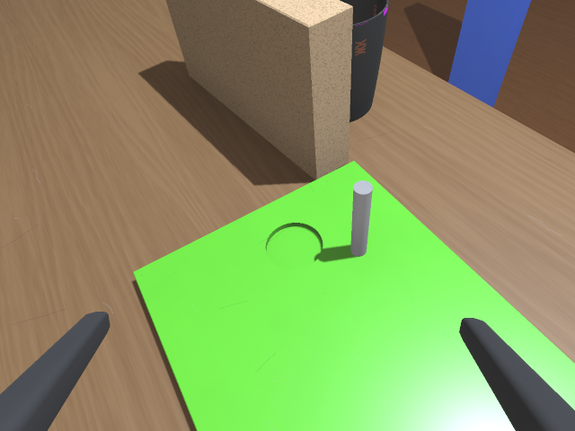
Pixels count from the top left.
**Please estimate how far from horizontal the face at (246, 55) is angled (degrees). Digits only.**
90

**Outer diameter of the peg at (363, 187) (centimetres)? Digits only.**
1.0

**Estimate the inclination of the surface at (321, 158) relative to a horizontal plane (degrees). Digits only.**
90

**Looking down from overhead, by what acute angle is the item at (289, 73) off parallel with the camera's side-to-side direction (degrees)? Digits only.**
53

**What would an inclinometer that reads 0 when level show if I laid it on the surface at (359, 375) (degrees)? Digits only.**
0

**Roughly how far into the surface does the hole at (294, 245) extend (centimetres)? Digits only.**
0.4

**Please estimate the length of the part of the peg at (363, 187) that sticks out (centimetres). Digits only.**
5.7

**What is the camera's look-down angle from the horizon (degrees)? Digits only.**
50

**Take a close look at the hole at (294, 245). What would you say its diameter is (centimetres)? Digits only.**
3.7

